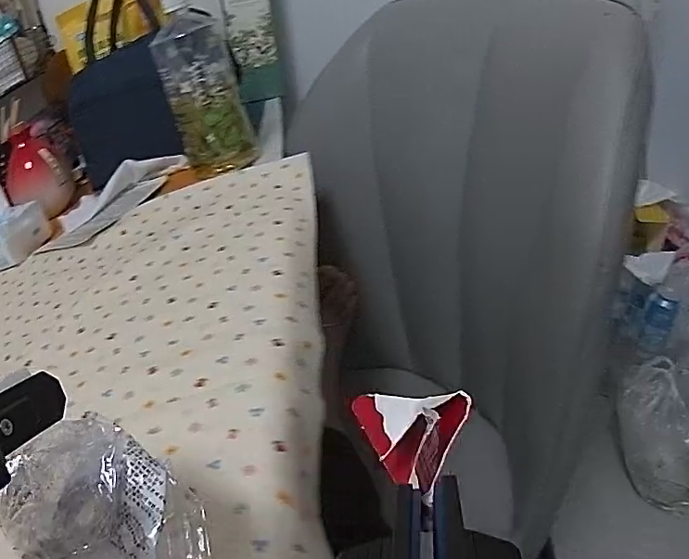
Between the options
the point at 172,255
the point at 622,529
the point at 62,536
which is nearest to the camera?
the point at 62,536

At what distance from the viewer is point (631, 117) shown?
353mm

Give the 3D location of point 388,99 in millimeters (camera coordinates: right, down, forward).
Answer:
(45, -205, 624)

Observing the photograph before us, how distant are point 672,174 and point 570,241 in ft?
2.852

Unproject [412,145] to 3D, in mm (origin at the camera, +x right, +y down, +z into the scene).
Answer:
(72, -149, 615)

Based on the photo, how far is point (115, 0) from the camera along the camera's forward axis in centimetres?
74.4

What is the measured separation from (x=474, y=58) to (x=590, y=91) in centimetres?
19.3

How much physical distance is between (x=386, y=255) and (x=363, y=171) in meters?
0.106

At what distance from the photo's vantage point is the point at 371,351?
0.750 metres

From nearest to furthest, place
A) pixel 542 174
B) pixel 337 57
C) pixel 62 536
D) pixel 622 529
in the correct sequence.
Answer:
1. pixel 62 536
2. pixel 542 174
3. pixel 337 57
4. pixel 622 529

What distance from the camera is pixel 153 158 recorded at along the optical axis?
2.398ft

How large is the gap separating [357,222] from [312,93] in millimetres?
171

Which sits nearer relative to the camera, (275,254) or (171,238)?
(275,254)

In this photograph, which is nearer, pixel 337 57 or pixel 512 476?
pixel 512 476

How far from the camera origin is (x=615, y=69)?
1.192ft

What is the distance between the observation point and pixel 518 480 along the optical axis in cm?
51.1

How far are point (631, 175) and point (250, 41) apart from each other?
0.759 m

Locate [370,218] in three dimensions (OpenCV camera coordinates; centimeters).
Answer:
(3.0, -7.3, 68.1)

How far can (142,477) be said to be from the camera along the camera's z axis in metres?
0.190

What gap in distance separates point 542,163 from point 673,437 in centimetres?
64.4

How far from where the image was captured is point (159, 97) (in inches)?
27.34

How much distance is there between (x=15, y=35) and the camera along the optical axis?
0.812 m

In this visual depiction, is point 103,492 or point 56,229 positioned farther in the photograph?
point 56,229
